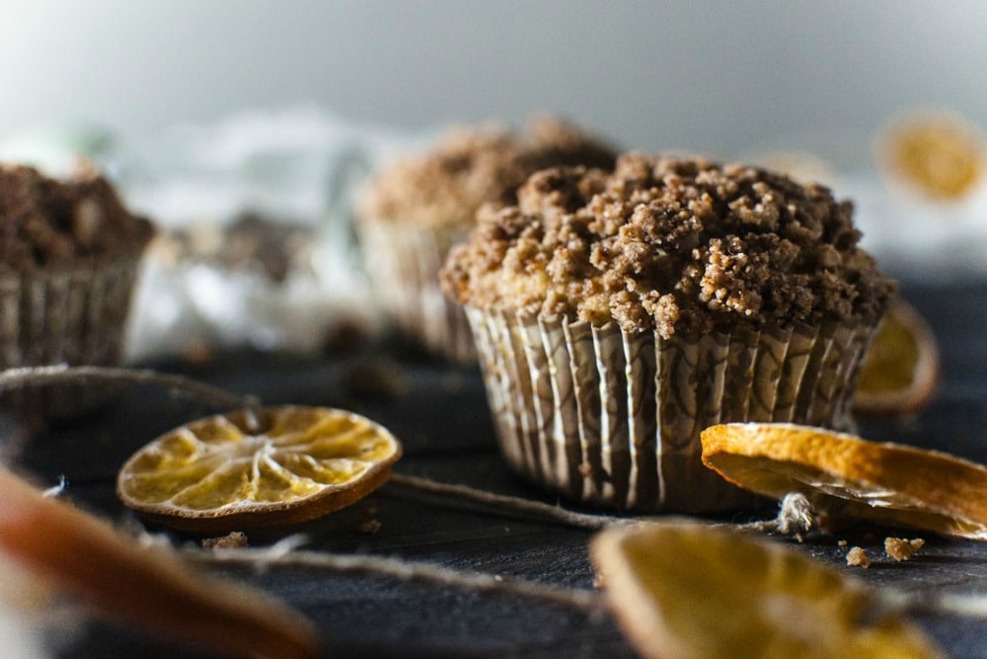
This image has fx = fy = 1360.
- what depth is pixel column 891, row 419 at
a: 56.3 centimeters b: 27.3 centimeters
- b
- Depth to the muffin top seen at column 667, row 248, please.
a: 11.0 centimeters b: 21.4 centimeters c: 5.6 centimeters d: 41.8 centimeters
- b
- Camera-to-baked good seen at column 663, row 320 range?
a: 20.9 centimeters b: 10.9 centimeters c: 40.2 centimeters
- a
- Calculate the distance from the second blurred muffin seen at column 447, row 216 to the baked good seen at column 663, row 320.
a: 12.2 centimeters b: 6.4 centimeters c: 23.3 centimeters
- a
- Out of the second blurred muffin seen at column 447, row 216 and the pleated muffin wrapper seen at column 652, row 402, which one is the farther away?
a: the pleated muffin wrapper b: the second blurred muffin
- b
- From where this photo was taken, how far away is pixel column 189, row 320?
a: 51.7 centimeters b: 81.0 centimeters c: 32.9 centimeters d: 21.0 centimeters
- c
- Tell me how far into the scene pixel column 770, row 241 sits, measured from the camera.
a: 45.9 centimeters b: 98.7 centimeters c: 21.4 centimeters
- c
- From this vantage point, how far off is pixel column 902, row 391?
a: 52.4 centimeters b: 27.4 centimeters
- b
